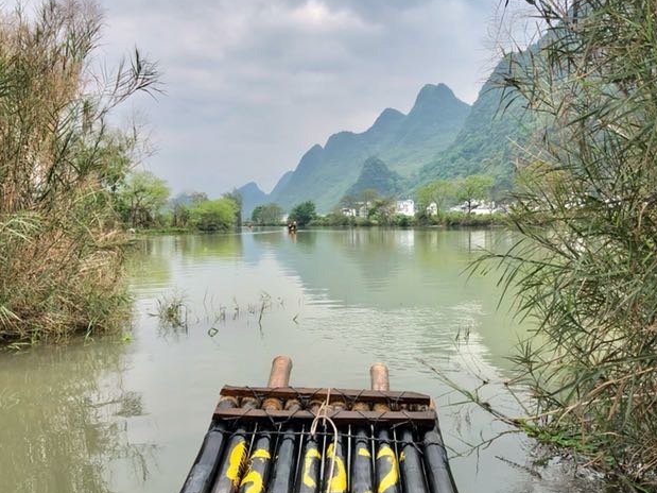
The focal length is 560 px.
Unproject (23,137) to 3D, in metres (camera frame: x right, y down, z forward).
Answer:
(-3.33, -1.19, 6.17)

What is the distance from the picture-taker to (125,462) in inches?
148

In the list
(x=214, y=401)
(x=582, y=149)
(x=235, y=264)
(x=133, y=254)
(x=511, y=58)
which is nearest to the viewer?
(x=582, y=149)

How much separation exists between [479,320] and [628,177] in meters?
5.92

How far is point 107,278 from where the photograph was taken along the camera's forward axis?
24.2 feet

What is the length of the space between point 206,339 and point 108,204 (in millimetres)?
2110

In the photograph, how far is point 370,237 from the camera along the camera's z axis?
3823cm

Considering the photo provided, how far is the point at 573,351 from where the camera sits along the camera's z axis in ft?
10.1

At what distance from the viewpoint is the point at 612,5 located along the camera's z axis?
250 cm

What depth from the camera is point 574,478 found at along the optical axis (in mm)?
3389

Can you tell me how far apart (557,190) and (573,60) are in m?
0.69

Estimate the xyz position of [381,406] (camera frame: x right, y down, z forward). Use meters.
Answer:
(0.31, 0.93, 3.25)

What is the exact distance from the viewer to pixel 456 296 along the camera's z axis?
1032 centimetres

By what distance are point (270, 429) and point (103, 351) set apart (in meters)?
4.32

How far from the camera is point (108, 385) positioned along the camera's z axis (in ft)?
18.0

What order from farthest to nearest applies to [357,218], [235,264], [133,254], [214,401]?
[357,218] > [235,264] > [133,254] > [214,401]

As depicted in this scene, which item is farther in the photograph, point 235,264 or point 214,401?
point 235,264

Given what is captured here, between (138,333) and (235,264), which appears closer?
(138,333)

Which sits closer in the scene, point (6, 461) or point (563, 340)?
point (563, 340)

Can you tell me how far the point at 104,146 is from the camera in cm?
703

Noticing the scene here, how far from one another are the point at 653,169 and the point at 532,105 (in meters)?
1.13

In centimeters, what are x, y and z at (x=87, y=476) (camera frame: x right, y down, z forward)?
(-154, 147, 358)

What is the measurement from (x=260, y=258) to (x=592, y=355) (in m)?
17.9
